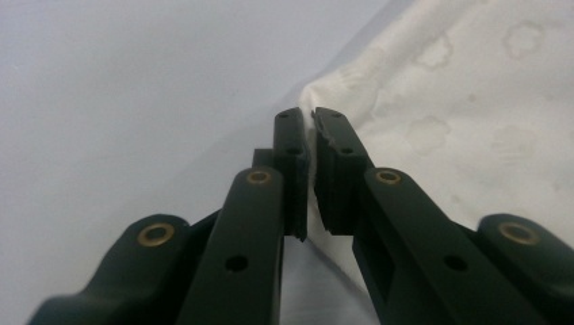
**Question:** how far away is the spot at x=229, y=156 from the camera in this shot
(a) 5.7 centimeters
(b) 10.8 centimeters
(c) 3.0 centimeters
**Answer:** b

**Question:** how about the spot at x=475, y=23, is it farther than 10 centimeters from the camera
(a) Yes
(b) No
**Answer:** a

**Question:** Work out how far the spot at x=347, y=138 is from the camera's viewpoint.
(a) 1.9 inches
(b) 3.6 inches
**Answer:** b

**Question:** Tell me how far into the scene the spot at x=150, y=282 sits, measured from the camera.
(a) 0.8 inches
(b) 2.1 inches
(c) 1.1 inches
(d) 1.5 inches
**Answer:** b

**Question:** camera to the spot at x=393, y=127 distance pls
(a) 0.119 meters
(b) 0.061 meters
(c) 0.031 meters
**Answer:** a

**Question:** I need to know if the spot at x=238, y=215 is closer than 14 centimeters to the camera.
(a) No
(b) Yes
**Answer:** b

